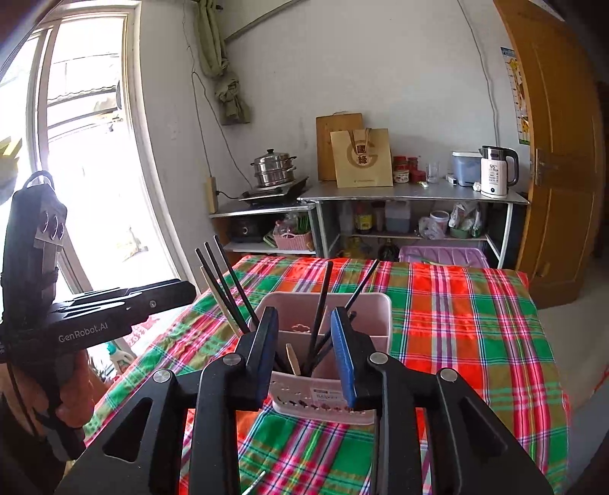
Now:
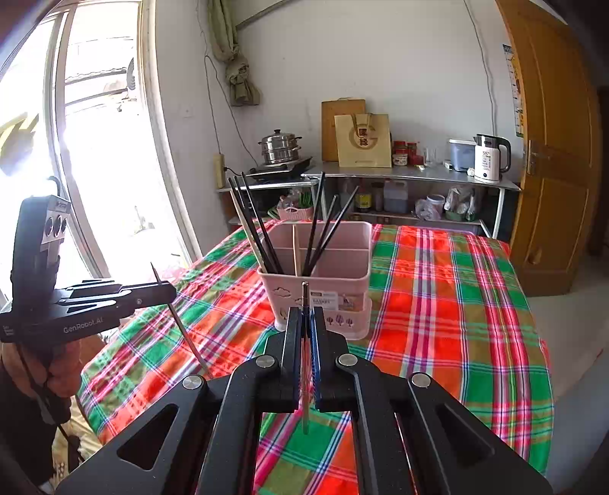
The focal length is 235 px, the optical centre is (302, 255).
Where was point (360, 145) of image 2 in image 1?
[359, 163]
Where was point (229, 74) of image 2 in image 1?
[218, 90]
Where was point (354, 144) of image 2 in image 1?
[352, 163]
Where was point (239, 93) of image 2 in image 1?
[230, 111]
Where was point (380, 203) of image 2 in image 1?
[381, 223]
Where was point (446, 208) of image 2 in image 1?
[451, 225]
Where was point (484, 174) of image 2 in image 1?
[492, 189]
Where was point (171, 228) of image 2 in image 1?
[164, 256]
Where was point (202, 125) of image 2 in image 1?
[191, 147]
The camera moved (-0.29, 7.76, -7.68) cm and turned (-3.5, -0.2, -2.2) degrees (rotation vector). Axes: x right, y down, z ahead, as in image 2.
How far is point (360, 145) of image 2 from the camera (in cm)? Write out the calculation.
Same point in image 1: (359, 163)
Lens distortion: too large to triangulate
Depth ~ 120.4 cm
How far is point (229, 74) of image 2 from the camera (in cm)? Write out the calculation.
Same point in image 1: (218, 90)
Lens distortion: too large to triangulate
Depth ~ 129.0 cm
